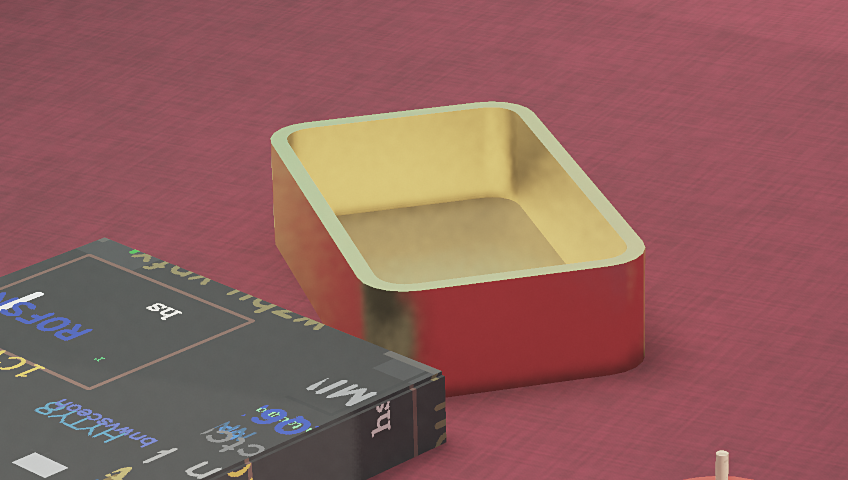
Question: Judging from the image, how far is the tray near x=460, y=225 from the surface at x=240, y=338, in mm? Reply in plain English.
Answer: Roughly 123 millimetres.

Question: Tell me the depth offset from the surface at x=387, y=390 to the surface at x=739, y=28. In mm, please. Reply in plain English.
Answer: 289 millimetres farther.

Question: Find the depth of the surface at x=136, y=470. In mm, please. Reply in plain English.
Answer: 831 millimetres or so.

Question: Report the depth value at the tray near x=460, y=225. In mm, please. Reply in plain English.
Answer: 1004 millimetres or so.

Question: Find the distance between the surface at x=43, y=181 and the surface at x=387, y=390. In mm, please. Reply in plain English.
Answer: About 215 millimetres, straight-line.

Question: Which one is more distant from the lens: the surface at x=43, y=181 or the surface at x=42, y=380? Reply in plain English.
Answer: The farther one is the surface at x=43, y=181.

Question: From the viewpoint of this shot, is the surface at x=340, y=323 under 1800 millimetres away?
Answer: yes

